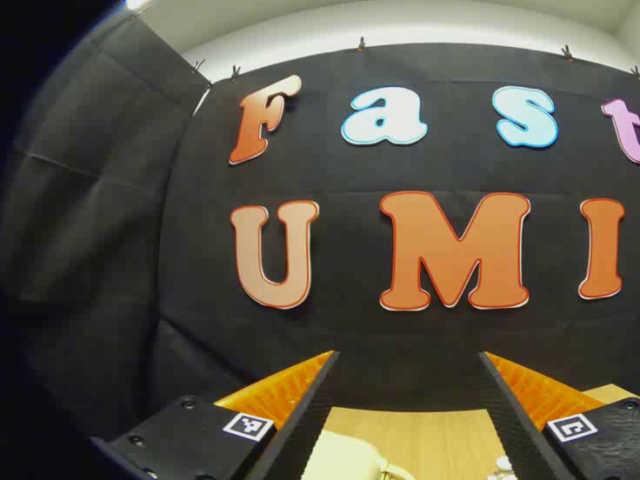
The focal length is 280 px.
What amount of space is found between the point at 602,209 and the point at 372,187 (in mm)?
531

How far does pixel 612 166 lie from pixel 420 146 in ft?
1.636

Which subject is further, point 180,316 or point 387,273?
point 180,316

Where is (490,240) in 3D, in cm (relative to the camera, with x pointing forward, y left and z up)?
(46.5, -32.6, 0.0)

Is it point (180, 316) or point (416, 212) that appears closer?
point (416, 212)

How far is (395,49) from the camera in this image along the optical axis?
1.925ft

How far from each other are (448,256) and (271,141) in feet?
1.762

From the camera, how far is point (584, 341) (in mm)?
370

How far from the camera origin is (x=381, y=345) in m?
0.552

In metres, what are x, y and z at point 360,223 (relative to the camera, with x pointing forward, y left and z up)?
(0.580, -0.084, 0.038)

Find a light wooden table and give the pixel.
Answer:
(445, 447)

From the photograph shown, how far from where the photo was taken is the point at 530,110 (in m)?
0.441

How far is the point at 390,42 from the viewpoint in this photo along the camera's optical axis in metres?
0.655

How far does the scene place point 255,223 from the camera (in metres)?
0.676

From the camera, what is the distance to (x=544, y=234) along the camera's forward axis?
427 millimetres

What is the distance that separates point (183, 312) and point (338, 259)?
559mm

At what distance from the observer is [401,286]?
0.524 metres
